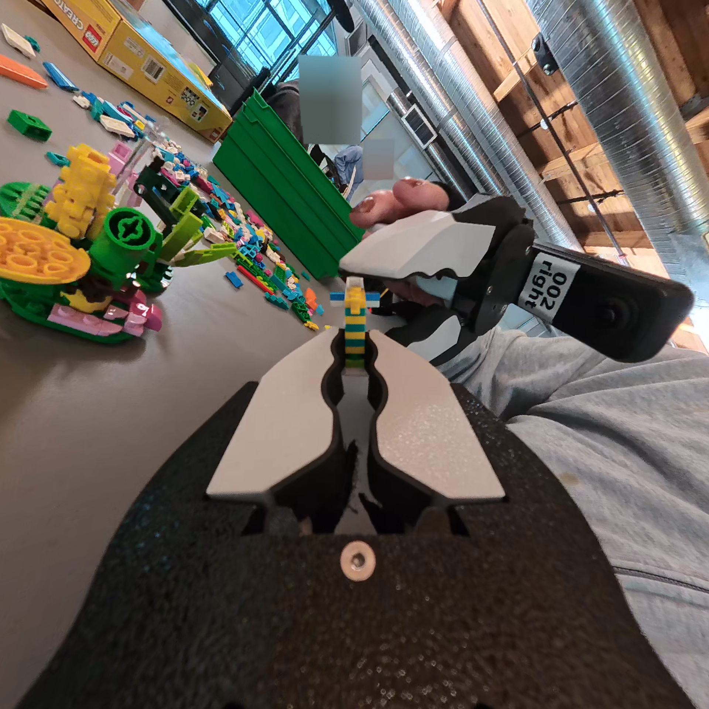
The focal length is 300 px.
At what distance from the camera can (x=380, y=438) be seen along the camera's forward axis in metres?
0.076

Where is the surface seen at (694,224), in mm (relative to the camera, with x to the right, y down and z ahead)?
(2497, -953, 2183)

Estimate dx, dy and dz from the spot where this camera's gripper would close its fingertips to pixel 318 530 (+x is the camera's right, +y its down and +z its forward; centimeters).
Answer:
(-2.1, 10.7, 2.1)

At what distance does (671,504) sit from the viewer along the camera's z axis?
0.190 m

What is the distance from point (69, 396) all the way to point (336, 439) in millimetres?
108

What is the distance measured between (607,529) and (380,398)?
0.209 metres

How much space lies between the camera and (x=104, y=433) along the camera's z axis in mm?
112

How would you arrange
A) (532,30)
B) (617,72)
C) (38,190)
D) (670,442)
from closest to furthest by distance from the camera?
(38,190), (670,442), (617,72), (532,30)

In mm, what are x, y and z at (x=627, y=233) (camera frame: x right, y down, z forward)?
(3442, -1527, 3744)

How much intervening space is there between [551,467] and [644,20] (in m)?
3.775

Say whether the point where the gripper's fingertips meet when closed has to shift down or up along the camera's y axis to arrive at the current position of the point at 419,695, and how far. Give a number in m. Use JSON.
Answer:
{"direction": "down", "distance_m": 0.052}

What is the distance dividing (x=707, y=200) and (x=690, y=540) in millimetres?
3270

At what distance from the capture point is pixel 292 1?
13.453 feet

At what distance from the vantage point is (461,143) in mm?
4579

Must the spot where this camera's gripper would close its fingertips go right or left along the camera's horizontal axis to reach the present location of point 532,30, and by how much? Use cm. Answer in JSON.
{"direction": "right", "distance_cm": 186.6}

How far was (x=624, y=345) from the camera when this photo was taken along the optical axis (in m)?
0.158

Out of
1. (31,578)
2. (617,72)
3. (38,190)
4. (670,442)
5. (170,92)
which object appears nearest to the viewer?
(31,578)

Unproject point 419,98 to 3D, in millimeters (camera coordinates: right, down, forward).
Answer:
(1006, -3953, 4591)

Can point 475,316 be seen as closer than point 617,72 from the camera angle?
Yes

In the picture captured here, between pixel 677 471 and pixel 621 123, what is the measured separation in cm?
302.2

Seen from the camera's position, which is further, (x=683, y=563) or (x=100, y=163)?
(x=683, y=563)

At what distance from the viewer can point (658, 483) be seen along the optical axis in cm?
20.9

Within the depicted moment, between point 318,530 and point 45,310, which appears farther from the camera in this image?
point 318,530

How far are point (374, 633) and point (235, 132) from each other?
62.7cm

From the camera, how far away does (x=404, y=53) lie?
13.760ft

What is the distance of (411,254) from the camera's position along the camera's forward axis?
12.2cm

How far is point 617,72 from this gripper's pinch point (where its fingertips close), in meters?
3.009
